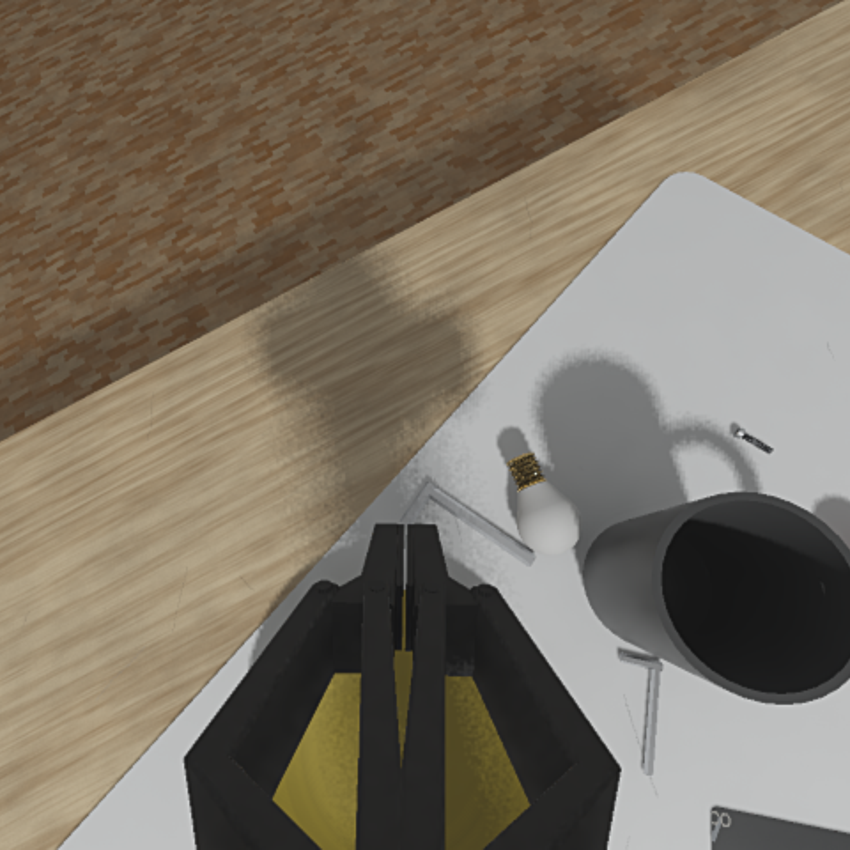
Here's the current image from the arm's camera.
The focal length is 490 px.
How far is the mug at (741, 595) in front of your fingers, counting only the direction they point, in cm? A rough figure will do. 3 cm.
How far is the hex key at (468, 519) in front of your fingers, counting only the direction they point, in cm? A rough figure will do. 8 cm.
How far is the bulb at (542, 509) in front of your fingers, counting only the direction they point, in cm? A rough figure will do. 6 cm.
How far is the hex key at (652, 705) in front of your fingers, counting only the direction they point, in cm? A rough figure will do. 3 cm.
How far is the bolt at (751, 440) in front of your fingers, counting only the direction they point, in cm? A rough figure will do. 9 cm.
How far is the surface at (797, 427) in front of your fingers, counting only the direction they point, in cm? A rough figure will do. 10 cm.
